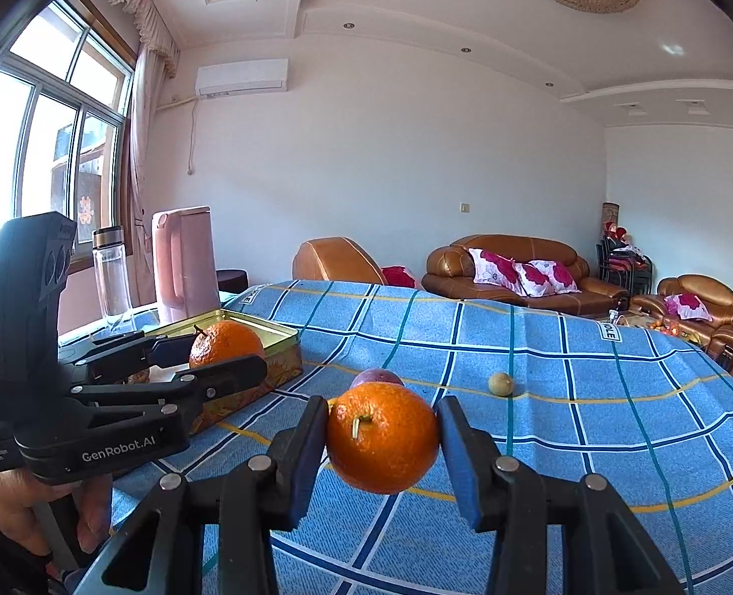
### Need the farther of the point at (x=299, y=95) and the point at (x=567, y=520) from the camera.
The point at (x=299, y=95).

### Let me know the depth of the point at (x=455, y=132).
About 2.66 meters.

### Check: the point at (x=388, y=119) nearer than 5 meters to camera?
Yes.

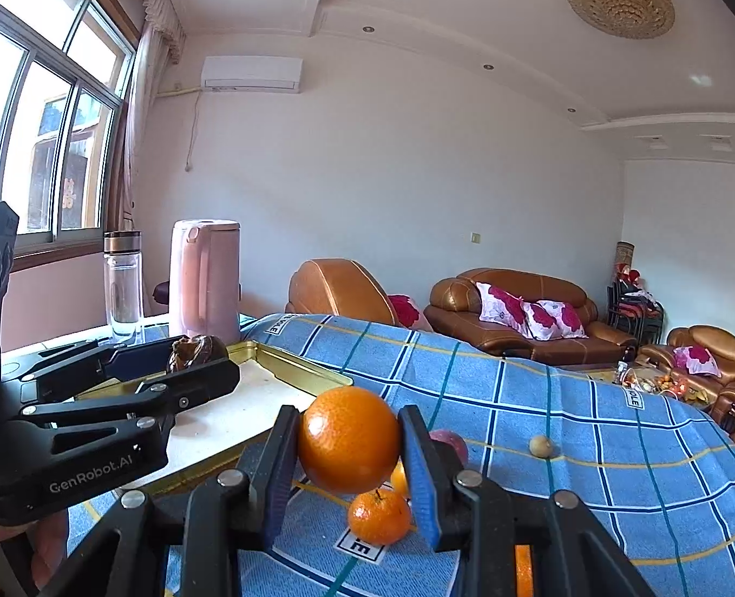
### Need the farther of the point at (x=191, y=313) and the point at (x=396, y=107) from the camera.
The point at (x=396, y=107).

### Let me know the depth of the point at (x=137, y=120).
About 1.65 meters.

### Check: the point at (x=302, y=217) nearer than 1 meter to camera?
No.

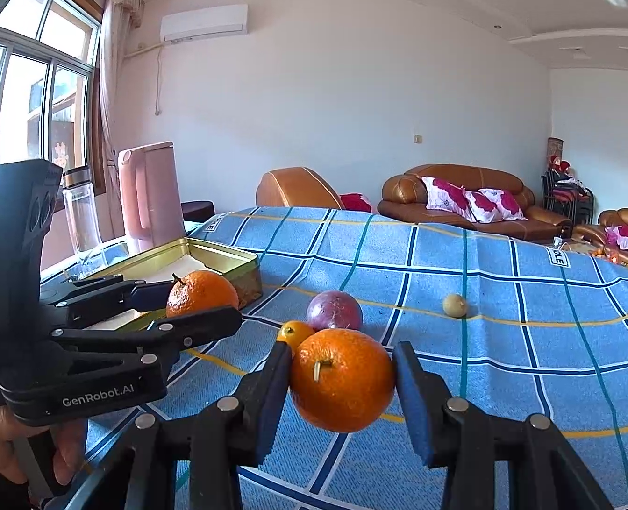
### Need the farther of the point at (x=227, y=144) and the point at (x=140, y=394) from the camera.
The point at (x=227, y=144).

### Let me know the depth of the point at (x=252, y=126).
About 2.35 meters.

### Check: the point at (x=135, y=173) nearer than 0.3 meters to camera?
No.

